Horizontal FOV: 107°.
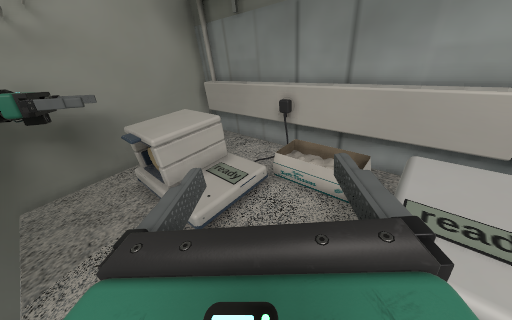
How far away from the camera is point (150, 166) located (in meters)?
0.578

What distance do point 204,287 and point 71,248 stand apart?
54.0 cm

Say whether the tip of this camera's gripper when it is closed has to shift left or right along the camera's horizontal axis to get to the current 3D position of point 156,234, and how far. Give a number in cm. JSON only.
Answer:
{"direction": "left", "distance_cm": 5.1}

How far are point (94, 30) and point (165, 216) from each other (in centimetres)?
75.0

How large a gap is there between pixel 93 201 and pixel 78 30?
0.487 m

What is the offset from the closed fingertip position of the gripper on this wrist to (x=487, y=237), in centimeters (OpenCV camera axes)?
(21.4, 6.5, 2.0)

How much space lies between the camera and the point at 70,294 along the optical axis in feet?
1.070

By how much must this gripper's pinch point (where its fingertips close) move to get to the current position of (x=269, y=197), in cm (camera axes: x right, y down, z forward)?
(2.6, 8.6, 32.6)

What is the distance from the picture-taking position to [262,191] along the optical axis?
0.514 meters

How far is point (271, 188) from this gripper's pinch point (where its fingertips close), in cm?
36.5

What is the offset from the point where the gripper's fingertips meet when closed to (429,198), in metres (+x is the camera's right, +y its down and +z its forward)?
(0.205, 0.038, 0.072)

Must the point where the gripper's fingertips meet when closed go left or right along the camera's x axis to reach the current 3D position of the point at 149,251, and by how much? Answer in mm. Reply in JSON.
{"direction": "left", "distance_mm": 49}

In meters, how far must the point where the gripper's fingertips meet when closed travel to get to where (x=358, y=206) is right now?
0.076

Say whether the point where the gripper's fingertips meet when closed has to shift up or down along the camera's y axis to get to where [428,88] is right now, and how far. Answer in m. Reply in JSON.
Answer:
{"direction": "up", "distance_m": 0.151}

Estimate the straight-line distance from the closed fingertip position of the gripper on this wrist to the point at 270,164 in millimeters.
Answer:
467

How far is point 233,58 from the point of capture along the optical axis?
717mm

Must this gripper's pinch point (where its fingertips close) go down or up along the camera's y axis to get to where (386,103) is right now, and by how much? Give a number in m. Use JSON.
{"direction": "up", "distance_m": 0.136}

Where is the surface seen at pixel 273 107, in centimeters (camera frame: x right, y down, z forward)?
(5.8, -17.5, 64.0)

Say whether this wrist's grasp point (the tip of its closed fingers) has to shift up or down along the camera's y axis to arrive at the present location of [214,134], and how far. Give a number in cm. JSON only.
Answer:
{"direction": "up", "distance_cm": 8.1}

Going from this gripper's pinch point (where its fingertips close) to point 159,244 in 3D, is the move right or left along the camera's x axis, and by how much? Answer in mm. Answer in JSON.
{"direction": "left", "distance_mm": 47}
